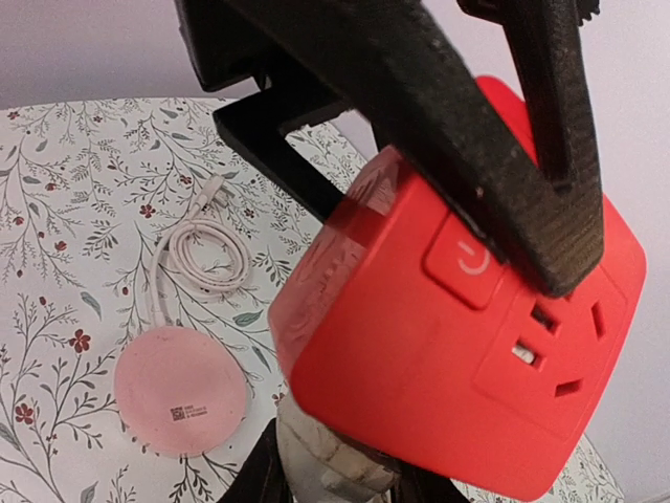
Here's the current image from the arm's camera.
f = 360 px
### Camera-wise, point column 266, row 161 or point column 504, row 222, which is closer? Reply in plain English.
Of the two, point column 266, row 161 and point column 504, row 222, the one nearest the camera is point column 504, row 222.

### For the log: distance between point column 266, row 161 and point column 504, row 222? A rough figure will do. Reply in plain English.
Going straight from point column 266, row 161 to point column 504, row 222 covers 8 cm.

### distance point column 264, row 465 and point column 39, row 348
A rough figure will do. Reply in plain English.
The segment joining point column 264, row 465 and point column 39, row 348 has a length of 26 cm.

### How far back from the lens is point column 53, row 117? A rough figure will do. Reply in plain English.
Point column 53, row 117 has a depth from the camera of 34 cm.

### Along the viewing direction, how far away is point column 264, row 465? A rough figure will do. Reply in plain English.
The range from the camera to point column 264, row 465 is 7 cm.

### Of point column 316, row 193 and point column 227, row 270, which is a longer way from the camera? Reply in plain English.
As for point column 316, row 193 and point column 227, row 270, the farther away is point column 227, row 270.

